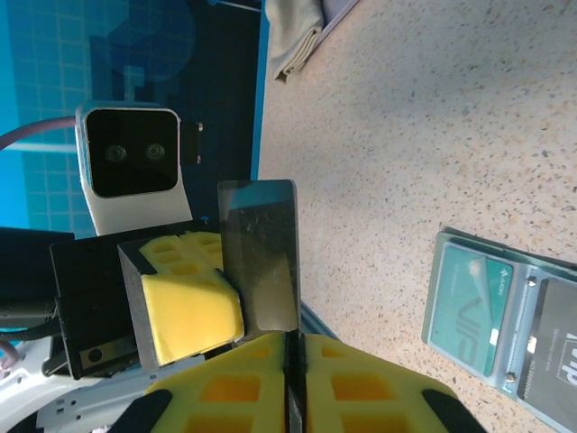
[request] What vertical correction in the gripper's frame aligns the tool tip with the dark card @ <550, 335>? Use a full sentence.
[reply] The gripper's vertical error to the dark card @ <550, 335>, expressed in its own frame, is 8.8 cm down.
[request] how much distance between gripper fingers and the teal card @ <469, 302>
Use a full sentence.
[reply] Measured at the fingertips, my distance to the teal card @ <469, 302> is 22.3 cm.
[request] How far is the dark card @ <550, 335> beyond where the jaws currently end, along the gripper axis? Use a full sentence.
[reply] Along the gripper's pointing direction, the dark card @ <550, 335> lies ahead of the fingertips by 9.6 cm.
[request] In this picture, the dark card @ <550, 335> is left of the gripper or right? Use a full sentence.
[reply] To bring the tool in line with the dark card @ <550, 335>, nudge it right.
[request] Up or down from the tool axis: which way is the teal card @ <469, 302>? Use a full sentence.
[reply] For pointing at the teal card @ <469, 302>, the required vertical shift in the end effector's frame is down.
